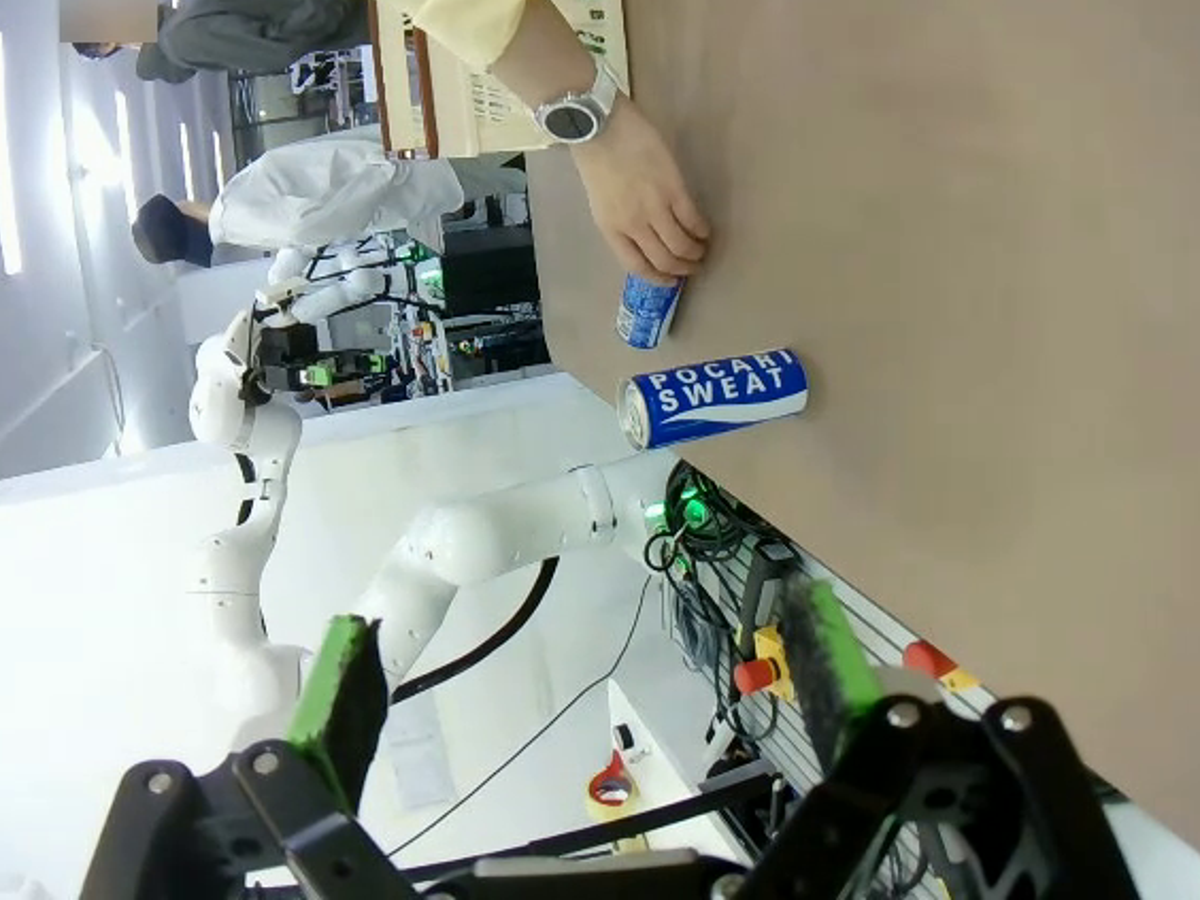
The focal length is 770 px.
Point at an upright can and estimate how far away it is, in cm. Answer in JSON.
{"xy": [718, 394], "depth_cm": 51.4}
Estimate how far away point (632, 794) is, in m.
1.267
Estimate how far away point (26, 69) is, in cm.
250.3
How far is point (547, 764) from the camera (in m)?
2.341
